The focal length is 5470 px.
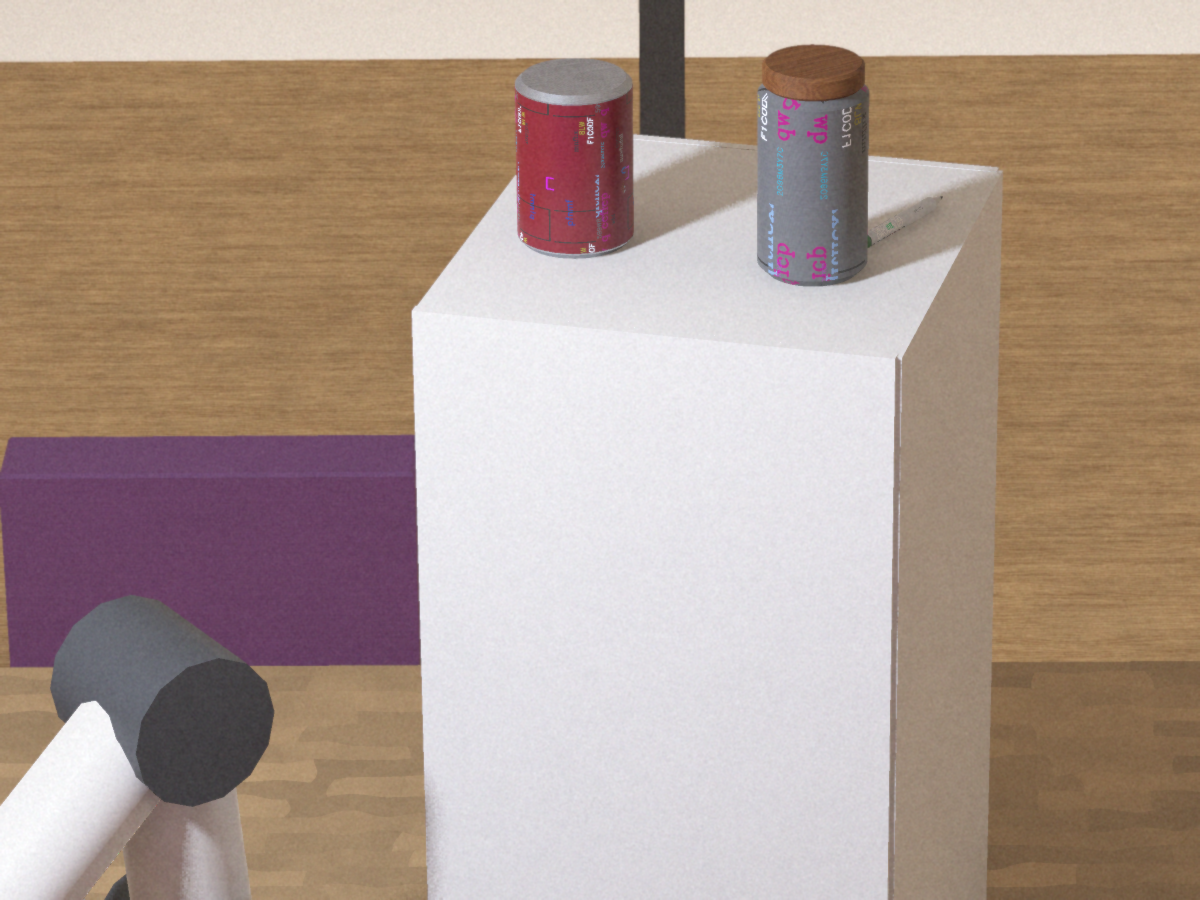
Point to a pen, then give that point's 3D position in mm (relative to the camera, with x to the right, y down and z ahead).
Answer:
(902, 219), at (192, -147, 3478)

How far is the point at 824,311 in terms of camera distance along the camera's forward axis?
3.365m

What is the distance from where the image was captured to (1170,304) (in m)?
6.860

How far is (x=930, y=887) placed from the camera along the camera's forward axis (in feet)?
11.751

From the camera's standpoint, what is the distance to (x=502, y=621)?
3446mm

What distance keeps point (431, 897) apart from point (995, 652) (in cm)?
251.0

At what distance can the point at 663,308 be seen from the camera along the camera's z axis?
3.372m

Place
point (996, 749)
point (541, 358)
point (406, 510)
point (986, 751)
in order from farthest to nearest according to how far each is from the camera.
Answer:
point (406, 510), point (996, 749), point (986, 751), point (541, 358)

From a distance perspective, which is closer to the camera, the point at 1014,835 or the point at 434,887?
the point at 434,887

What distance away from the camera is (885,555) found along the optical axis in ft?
11.007

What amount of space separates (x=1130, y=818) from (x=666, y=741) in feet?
1.889

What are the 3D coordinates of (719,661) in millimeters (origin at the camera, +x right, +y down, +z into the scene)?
(75, 132, 3416)

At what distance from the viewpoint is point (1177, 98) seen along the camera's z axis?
295.44 inches

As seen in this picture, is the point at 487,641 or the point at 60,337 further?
the point at 60,337

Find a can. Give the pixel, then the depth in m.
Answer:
(574,158), 3.412 m

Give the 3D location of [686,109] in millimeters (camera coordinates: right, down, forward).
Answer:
(118, -466, 7485)

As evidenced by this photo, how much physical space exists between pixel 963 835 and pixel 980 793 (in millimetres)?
57

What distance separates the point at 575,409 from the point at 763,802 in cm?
28.6

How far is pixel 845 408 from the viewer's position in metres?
3.321
